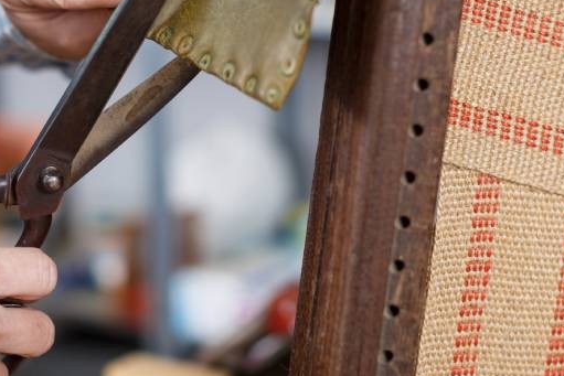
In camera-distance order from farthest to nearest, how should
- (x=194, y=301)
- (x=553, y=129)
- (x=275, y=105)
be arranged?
(x=194, y=301), (x=553, y=129), (x=275, y=105)

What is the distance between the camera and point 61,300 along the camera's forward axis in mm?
3007

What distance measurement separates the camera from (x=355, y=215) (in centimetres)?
52

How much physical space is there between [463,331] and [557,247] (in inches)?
3.0

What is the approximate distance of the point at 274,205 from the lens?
265 cm

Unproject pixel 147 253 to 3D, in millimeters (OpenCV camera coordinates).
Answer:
(-358, 174, 2613)

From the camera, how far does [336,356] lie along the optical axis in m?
0.53

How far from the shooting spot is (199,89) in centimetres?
290

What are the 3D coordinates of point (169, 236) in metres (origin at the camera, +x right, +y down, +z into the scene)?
(-0.29, 0.12, 2.51)

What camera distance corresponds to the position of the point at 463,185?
54 centimetres

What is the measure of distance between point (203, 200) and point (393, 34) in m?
2.11

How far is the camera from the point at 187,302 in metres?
2.55

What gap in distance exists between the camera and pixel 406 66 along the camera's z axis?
50 cm

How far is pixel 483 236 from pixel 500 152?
0.05 m

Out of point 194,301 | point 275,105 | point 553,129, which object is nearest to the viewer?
point 275,105

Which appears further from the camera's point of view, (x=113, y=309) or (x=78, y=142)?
(x=113, y=309)

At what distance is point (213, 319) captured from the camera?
254cm

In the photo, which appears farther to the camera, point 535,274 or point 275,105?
point 535,274

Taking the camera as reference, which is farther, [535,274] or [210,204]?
[210,204]

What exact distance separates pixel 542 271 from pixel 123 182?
8.81 ft

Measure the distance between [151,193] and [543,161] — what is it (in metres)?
2.01

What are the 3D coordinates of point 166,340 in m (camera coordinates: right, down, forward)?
(-0.30, 0.39, 2.55)

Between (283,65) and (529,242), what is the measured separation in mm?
182
